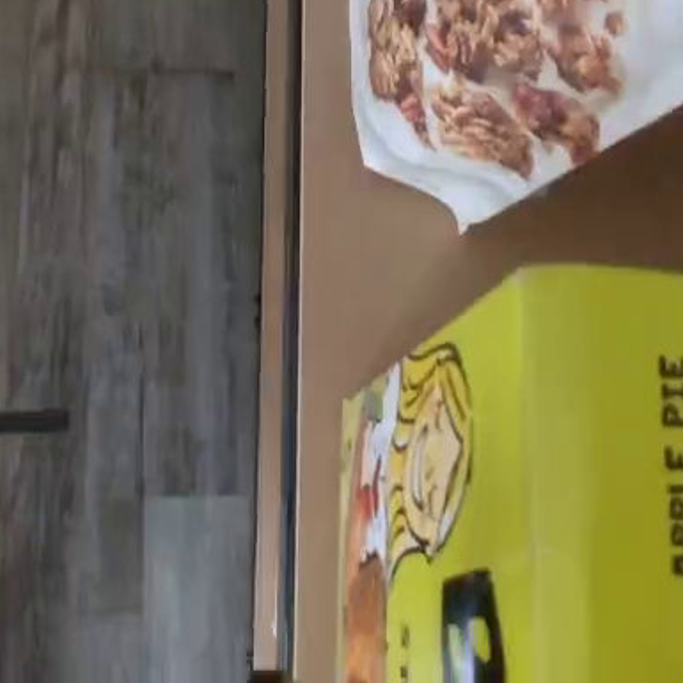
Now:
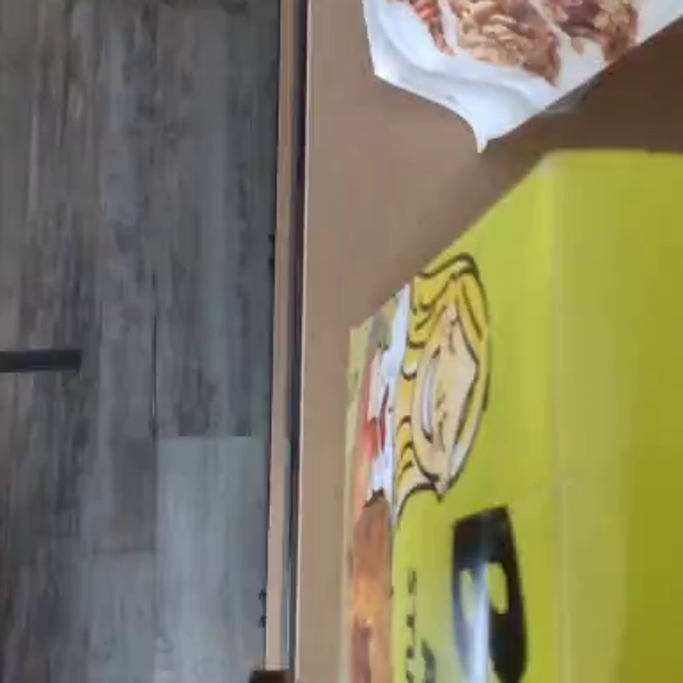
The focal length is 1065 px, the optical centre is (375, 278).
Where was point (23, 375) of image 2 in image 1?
[11, 436]
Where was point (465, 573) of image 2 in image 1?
[453, 628]
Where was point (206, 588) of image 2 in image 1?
[192, 649]
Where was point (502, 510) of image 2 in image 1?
[485, 571]
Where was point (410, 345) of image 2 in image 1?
[401, 420]
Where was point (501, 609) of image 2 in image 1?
[484, 659]
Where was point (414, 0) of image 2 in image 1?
[399, 102]
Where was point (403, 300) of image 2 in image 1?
[393, 378]
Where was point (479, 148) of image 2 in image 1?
[461, 230]
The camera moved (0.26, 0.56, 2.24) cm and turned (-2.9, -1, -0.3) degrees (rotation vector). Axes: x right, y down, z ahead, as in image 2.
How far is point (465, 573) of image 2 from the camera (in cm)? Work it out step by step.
Same point in image 1: (453, 628)
Lens distortion: small
With the camera's turn undone = (453, 628) rotated by (2.9, 1, 0.3) degrees = (469, 570)
Shift in x = 469 − 465 = 4 px, too small to triangulate
Depth by eye ≈ 13.7 cm
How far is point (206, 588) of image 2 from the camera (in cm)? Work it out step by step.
Same point in image 1: (192, 649)
Lens distortion: small
With the camera's turn undone = (192, 649) rotated by (2.9, 1, 0.3) degrees = (212, 588)
Shift in x = 212 − 206 = 6 px, too small to triangulate
Depth by eye ≈ 94.5 cm
